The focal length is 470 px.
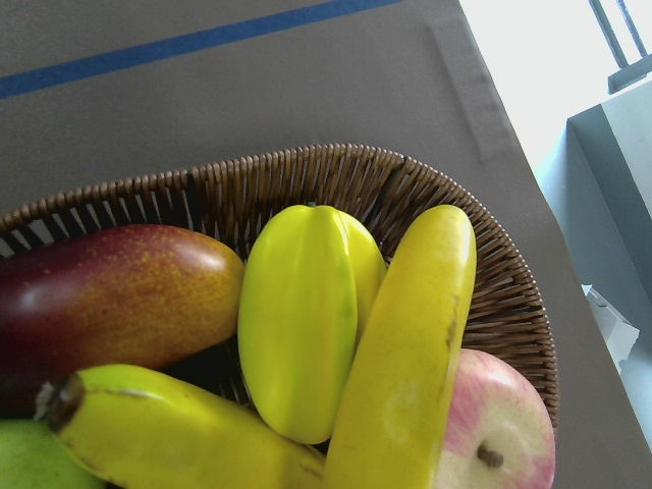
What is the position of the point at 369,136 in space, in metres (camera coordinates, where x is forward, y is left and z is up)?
(0.280, -0.026, 0.064)

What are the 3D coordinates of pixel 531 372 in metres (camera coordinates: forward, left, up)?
(0.240, -0.105, -0.066)

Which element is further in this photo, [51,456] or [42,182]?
[42,182]

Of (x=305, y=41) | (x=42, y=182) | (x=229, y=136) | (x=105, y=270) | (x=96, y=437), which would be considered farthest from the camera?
(x=305, y=41)

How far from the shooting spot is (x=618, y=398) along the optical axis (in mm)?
318

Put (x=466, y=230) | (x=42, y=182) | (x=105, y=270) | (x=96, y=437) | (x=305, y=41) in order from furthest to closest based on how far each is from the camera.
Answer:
(x=305, y=41) > (x=42, y=182) > (x=466, y=230) > (x=105, y=270) > (x=96, y=437)

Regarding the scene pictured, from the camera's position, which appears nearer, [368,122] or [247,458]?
[247,458]

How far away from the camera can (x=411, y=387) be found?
0.149 meters

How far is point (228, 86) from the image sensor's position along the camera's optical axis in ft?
0.841

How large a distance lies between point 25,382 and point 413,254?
143mm

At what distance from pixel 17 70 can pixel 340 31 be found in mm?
173

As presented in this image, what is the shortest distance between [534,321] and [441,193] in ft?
0.273

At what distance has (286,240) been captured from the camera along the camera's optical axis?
175mm

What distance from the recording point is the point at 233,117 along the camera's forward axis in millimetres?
255

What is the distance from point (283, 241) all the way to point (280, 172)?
0.052 metres

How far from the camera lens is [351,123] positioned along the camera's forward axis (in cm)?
27.7

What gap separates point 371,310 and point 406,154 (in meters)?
0.138

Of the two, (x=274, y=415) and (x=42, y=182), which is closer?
(x=274, y=415)

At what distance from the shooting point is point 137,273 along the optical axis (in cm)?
16.6

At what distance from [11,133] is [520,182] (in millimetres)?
293

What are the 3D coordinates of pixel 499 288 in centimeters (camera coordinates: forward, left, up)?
(25.3, -9.3, -2.5)

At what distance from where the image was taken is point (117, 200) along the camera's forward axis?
0.620 feet

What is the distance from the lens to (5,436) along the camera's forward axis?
6.08 inches
